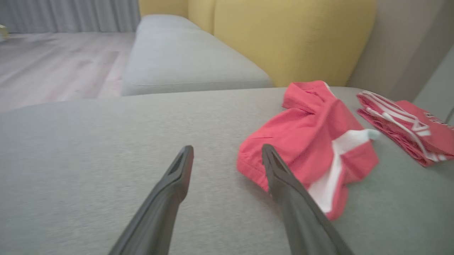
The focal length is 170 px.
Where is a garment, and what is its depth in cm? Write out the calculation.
Pixel: (319, 138)
Endpoints: (271, 119), (356, 181)
Size in the image = √((356 - 271)² + (181 - 119)²) = 105 px
True size ≈ 14.8 cm
Distance = focal length · true size / size in the image = 170 · 14.8 / 105 = 24.0 cm
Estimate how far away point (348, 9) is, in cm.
53.7
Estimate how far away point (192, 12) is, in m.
2.069
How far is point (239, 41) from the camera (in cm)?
101.6
